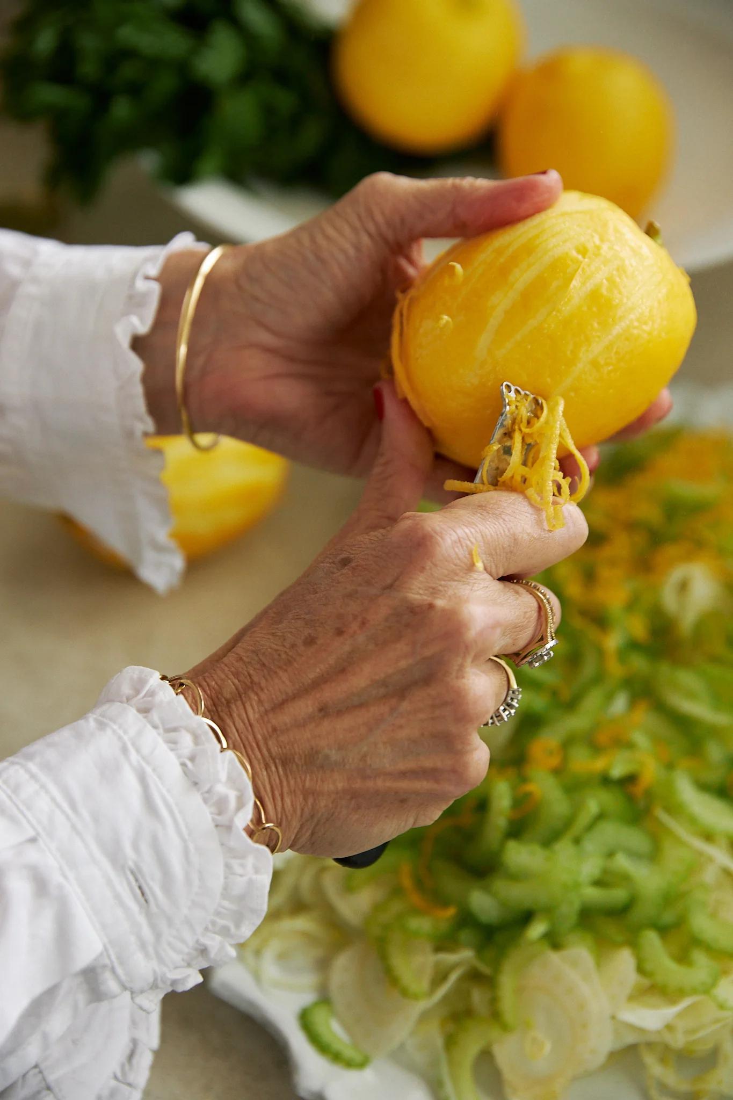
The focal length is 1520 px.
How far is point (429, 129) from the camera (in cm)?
65.2
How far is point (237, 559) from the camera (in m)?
0.612
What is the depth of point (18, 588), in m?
0.594
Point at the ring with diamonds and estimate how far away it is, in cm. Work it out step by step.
Position in the image: (546, 635)
Opposite edges: (535, 668), (541, 585)
Span in the image = sqrt((541 - 535)**2 + (668 - 585)**2) = 83 px
True span ~ 2.2 cm
Distance from the camera = focal length * true span / span in the image = 1520 * 2.2 / 83 = 40.3 cm
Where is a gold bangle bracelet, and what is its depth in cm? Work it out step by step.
Position in the image: (184, 339)
Opposite edges: (189, 440), (207, 253)
Span in the image = sqrt((207 - 189)**2 + (440 - 253)**2) = 188 px
True span ~ 6.1 cm
Distance from the camera = focal length * true span / span in the image = 1520 * 6.1 / 188 = 49.3 cm
